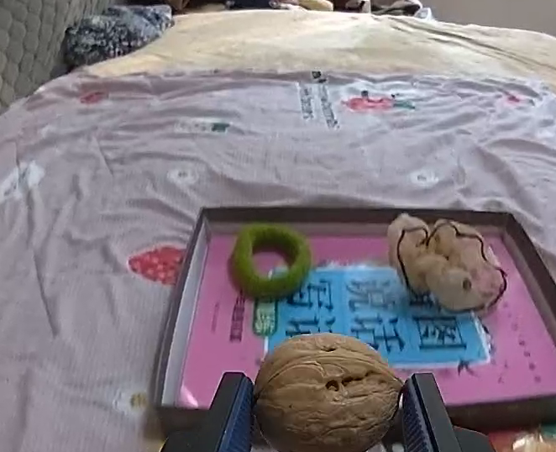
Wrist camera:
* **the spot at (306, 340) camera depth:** 5 inches
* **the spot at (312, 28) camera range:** 54 inches
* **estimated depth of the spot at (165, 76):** 36 inches
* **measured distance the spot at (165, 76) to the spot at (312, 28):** 24 inches
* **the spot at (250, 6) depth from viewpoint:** 70 inches
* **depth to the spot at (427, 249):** 16 inches
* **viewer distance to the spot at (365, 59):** 43 inches
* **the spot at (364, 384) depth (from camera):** 4 inches
